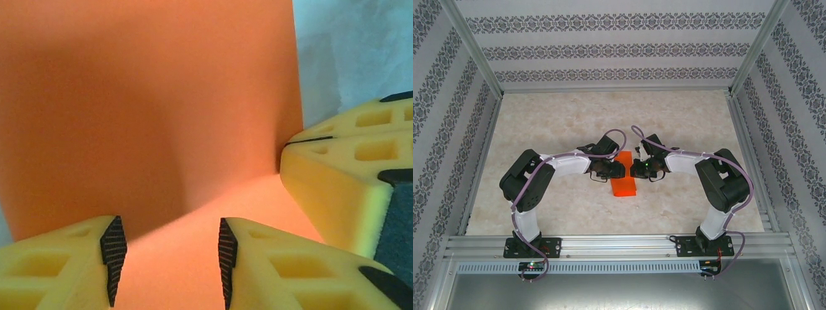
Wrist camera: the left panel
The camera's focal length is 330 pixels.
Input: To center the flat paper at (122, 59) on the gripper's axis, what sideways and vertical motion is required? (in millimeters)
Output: 12 to the left, then 47 up
